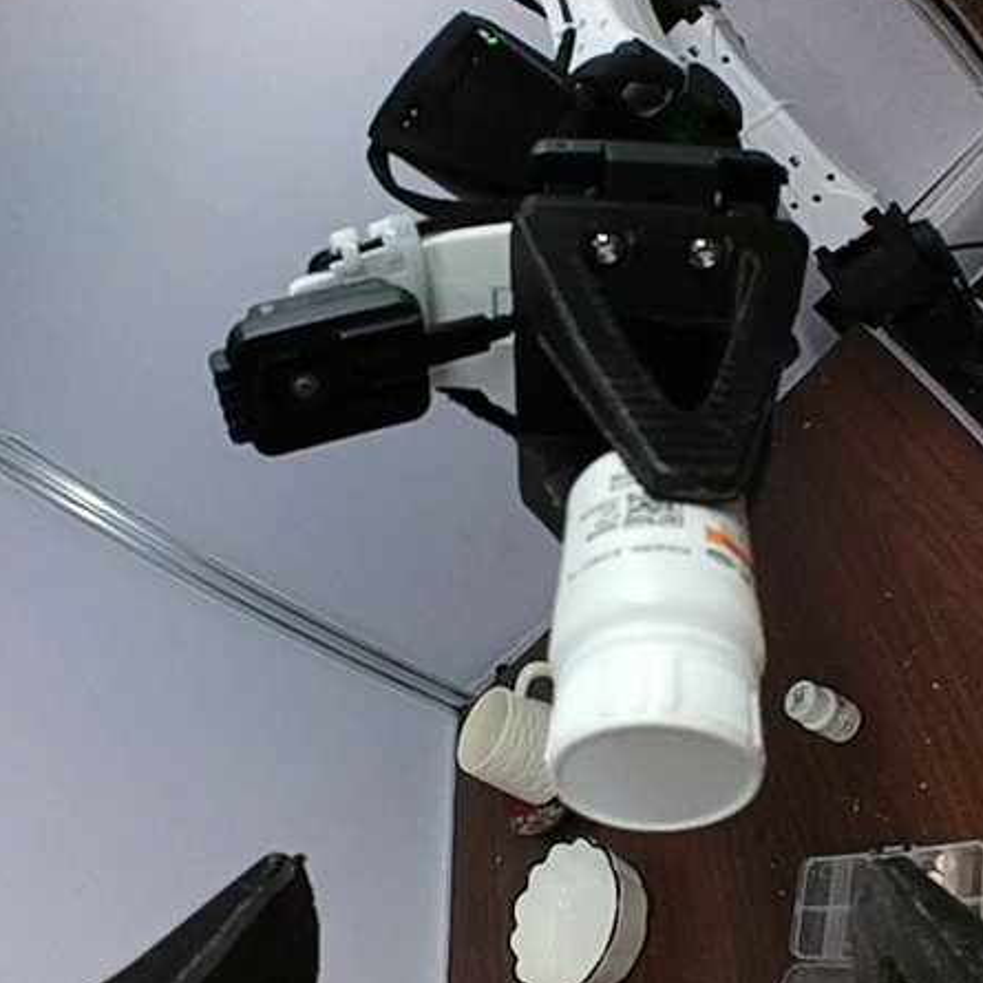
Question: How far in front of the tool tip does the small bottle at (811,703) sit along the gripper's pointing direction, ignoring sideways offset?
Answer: 295 millimeters

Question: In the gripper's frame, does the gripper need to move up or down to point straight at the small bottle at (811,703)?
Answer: down

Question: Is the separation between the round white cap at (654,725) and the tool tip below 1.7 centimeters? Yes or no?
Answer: no

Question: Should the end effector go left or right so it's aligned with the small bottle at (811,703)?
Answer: right

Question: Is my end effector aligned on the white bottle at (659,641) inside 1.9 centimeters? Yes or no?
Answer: no

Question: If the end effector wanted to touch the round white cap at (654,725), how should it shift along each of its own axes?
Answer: right: 8 millimeters, then up: 28 millimeters, then forward: 7 millimeters

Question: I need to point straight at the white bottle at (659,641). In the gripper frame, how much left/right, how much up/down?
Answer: right: 9 millimeters, then up: 33 millimeters

